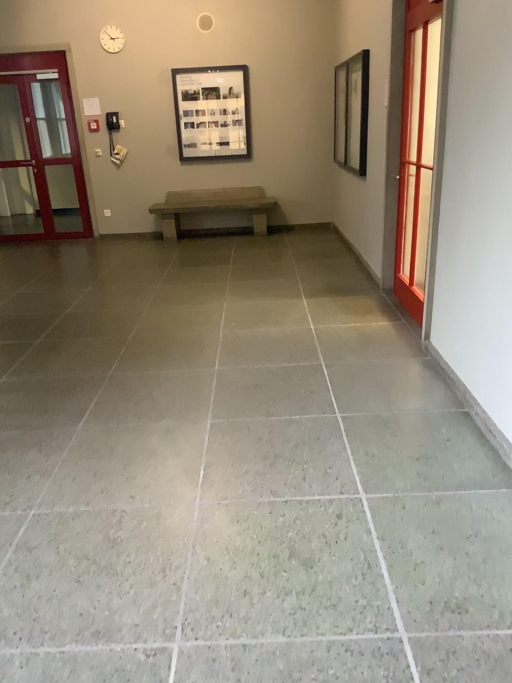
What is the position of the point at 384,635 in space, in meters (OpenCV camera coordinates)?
(0.39, 0.91, 1.71)

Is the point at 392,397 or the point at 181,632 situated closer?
the point at 181,632

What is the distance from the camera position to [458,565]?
1.95 m

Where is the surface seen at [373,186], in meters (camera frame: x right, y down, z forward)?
(1.02, -1.26, 4.85)

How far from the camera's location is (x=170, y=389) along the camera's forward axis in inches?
132

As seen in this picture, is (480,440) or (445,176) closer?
(480,440)

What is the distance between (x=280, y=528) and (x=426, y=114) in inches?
98.6

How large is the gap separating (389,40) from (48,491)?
157 inches

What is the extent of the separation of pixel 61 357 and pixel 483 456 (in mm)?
2764

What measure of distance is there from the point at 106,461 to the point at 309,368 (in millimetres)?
1421

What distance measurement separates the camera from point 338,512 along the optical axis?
2248 mm

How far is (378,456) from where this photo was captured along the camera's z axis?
2.60 meters

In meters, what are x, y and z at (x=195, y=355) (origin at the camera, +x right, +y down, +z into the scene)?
(-0.41, 0.14, 3.84)

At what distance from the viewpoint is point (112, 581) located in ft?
6.47

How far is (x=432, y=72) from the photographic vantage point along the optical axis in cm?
317

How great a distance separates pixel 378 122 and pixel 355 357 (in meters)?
2.17

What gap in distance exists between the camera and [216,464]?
262cm

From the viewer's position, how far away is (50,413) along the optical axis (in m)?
3.16

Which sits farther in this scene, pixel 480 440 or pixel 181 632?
pixel 480 440

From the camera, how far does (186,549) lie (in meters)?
2.10

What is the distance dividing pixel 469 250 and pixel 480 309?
325 mm

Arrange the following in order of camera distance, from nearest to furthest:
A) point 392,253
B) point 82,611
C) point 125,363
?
point 82,611 < point 125,363 < point 392,253

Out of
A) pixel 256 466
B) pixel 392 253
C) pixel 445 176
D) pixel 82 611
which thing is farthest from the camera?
pixel 392 253
